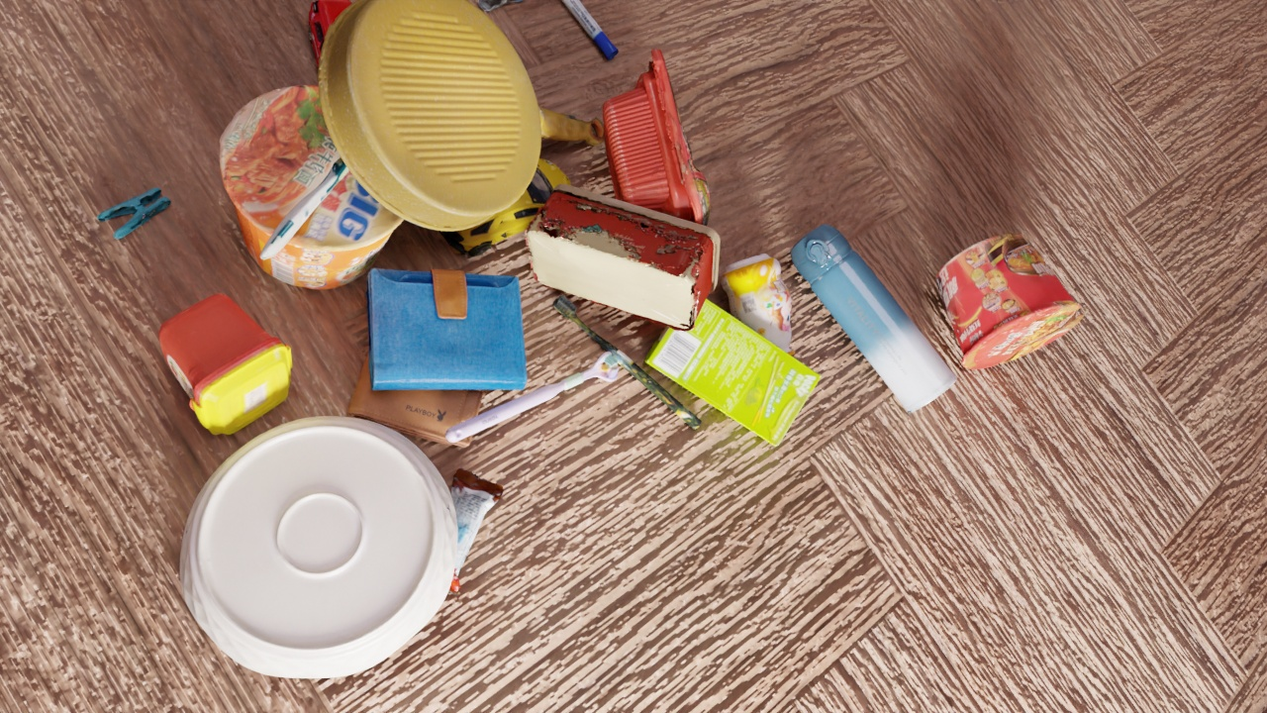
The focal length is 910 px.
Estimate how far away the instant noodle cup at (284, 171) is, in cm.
76.7
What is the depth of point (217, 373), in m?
0.666
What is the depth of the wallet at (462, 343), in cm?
77.8
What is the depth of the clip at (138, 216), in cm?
75.7
